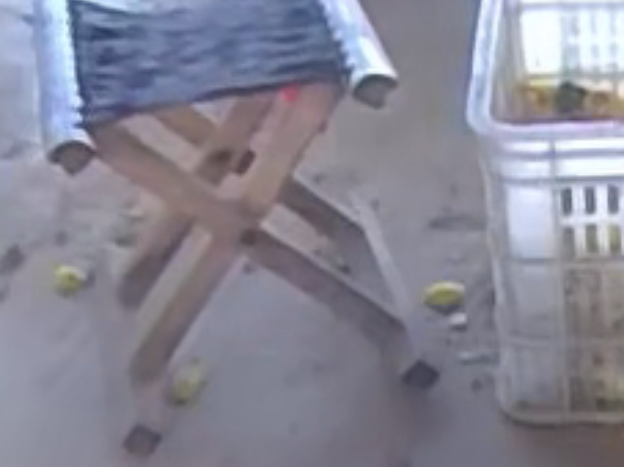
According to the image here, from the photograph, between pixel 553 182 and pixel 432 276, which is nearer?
pixel 553 182

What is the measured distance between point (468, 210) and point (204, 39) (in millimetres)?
425

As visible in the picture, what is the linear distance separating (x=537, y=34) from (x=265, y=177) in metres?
0.315

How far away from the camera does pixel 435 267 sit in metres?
1.703

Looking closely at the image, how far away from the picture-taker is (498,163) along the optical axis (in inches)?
52.76

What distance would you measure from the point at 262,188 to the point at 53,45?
0.220 m

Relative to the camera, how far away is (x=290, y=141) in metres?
1.487

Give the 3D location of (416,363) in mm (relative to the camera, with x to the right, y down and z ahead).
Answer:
(93, 115, 1538)

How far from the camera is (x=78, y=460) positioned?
5.168ft

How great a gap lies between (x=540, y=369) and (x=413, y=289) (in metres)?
0.267

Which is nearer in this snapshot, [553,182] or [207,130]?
[553,182]

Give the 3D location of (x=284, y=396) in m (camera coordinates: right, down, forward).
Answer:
(-0.024, 0.144, 1.540)

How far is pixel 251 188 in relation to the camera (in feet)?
5.118

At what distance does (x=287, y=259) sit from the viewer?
4.981 ft

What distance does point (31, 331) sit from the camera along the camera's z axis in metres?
1.711

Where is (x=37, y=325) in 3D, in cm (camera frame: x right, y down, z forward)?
(-26.8, 8.9, 171.4)

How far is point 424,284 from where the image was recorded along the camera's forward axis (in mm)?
1686

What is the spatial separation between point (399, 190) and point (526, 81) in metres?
0.241

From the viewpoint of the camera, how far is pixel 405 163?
1885 millimetres

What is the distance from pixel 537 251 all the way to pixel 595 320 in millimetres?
82
